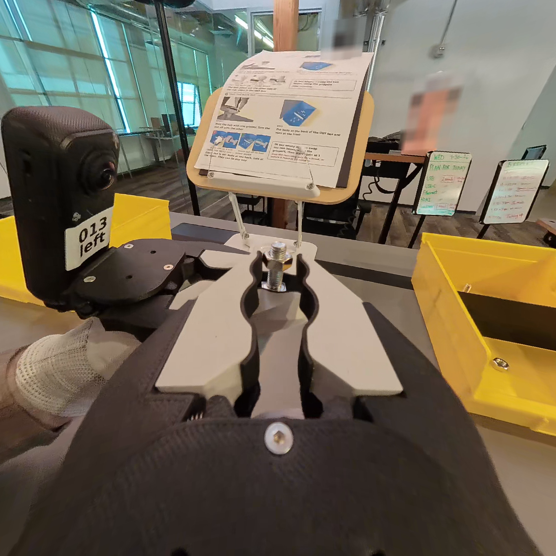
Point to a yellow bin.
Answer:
[487,331]

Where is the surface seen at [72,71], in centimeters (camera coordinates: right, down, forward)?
(-380.8, -381.3, 431.7)

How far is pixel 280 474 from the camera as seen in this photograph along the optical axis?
0.044m

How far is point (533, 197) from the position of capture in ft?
4.134

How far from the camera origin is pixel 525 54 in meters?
2.920

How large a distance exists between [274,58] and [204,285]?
643 mm

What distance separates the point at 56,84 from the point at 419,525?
6.688 m

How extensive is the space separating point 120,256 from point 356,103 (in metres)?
0.477

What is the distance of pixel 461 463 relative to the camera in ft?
0.163

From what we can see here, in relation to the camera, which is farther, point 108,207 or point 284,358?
point 284,358

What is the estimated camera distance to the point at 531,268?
1.355ft

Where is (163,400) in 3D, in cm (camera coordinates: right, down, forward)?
(-3.0, 3.2, 6.0)

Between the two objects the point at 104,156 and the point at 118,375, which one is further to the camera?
the point at 104,156

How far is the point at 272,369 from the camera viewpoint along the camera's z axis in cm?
31.2

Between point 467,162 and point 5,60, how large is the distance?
618.1cm

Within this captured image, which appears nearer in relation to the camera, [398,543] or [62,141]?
[398,543]

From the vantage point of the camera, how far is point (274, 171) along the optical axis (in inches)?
16.94

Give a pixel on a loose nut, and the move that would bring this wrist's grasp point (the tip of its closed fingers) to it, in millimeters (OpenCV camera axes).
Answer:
(499, 364), offset (301, 133, 165)

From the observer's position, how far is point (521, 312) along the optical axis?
1.060ft
